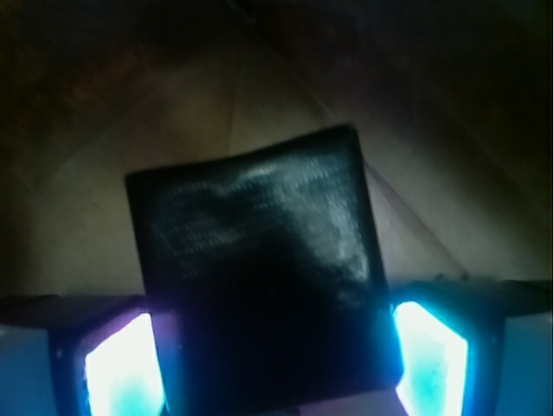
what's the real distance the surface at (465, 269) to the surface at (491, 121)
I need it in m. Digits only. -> 0.045
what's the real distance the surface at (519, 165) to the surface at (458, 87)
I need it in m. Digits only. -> 0.029
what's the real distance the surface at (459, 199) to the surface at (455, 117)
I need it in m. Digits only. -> 0.025
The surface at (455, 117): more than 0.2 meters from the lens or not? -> No
